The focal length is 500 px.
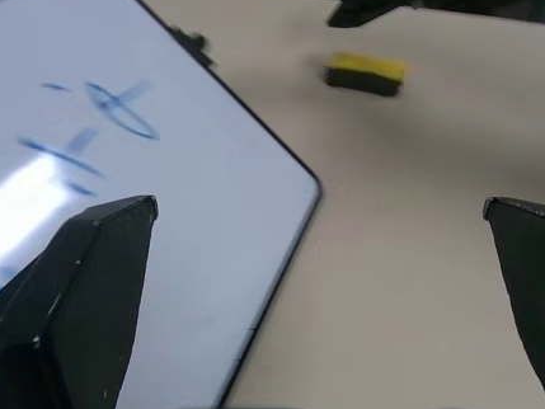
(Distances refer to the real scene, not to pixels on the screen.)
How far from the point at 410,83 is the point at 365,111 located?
7.3cm

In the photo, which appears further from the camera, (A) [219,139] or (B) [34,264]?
(A) [219,139]

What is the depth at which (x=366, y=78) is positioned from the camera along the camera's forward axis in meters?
0.44

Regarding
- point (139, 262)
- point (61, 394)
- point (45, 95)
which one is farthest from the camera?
point (45, 95)

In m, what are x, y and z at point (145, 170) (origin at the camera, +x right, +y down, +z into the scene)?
(-0.064, -0.017, 0.254)

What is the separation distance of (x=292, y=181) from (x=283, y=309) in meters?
0.10

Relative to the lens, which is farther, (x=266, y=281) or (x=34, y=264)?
(x=266, y=281)

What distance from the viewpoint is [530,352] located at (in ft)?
0.29

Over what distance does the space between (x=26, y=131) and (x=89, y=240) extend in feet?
0.57

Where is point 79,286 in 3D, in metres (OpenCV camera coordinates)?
(-0.025, 0.011, 0.067)

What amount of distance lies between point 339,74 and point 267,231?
0.702 ft

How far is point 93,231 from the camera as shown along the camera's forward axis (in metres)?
0.08

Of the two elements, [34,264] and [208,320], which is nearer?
[34,264]

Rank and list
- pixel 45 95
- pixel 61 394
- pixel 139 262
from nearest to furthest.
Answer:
pixel 61 394, pixel 139 262, pixel 45 95

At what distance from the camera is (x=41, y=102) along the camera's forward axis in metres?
0.23

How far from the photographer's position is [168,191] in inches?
10.17

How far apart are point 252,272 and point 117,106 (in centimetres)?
11.3

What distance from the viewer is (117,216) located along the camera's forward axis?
0.09 m

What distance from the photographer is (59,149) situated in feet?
0.75

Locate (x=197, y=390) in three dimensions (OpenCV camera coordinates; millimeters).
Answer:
(-33, 83, 228)

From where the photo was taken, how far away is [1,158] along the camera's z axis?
0.696 feet

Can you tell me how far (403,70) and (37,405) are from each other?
0.43 m

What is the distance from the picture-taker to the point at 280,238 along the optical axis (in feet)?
0.97
